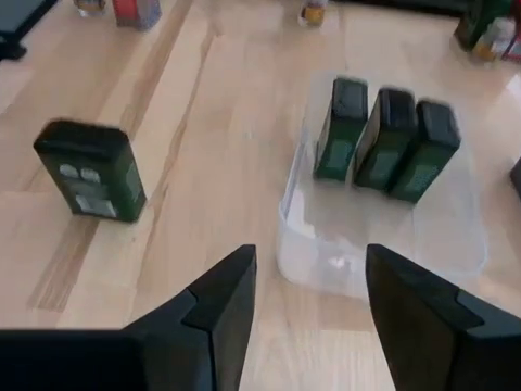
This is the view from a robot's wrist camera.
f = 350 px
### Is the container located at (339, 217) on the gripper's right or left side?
I'm going with right.

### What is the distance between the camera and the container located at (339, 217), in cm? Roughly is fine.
33 centimeters.

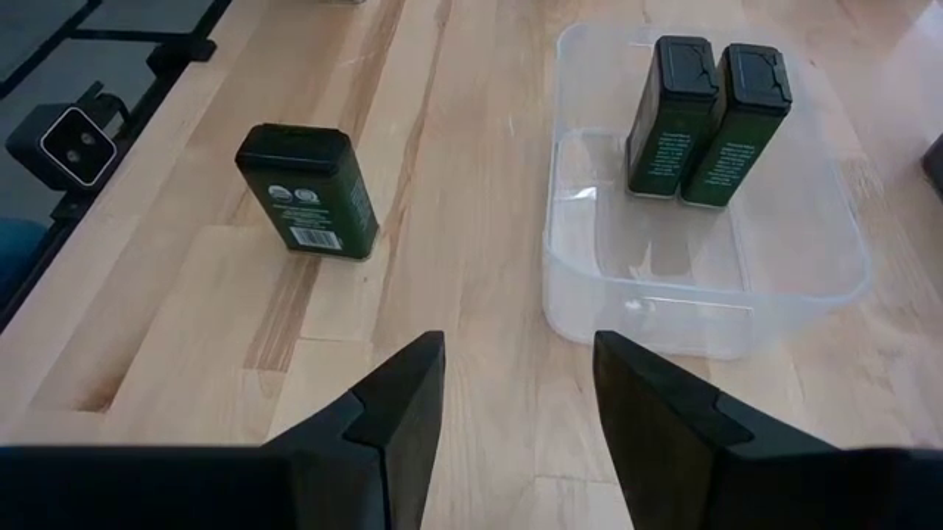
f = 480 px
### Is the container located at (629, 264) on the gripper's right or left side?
I'm going with right.

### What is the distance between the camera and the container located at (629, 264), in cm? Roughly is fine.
30 centimeters.

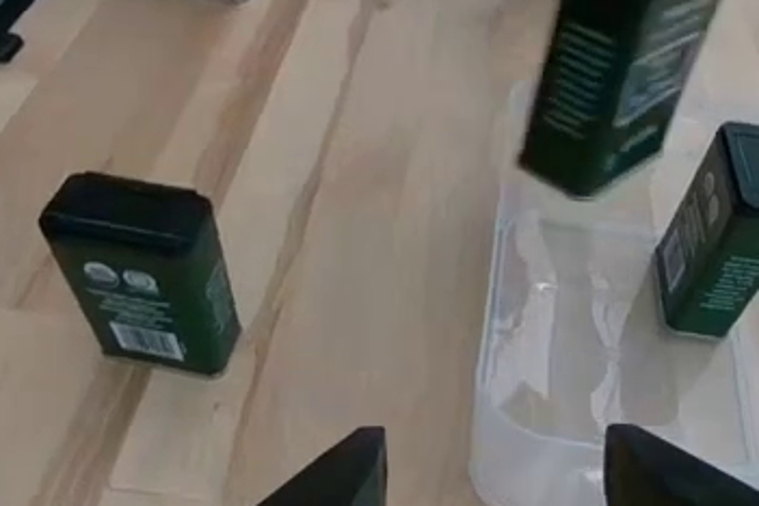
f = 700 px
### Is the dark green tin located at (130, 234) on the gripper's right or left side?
I'm going with left.

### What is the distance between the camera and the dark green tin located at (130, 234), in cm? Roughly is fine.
25 centimeters.

